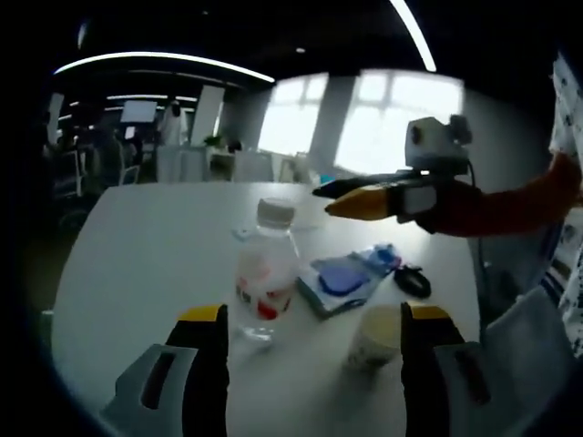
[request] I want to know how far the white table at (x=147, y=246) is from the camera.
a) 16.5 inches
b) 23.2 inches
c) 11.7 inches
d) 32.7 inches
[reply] c) 11.7 inches
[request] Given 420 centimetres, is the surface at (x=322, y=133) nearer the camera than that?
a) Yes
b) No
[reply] a) Yes
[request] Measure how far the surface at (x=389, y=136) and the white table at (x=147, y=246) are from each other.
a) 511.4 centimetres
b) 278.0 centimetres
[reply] b) 278.0 centimetres
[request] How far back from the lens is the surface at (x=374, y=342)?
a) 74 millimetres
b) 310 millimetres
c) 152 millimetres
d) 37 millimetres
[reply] c) 152 millimetres
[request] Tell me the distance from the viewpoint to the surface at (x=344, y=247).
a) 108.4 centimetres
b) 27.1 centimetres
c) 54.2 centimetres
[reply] c) 54.2 centimetres
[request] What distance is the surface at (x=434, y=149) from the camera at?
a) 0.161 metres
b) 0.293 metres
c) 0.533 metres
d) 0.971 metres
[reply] a) 0.161 metres
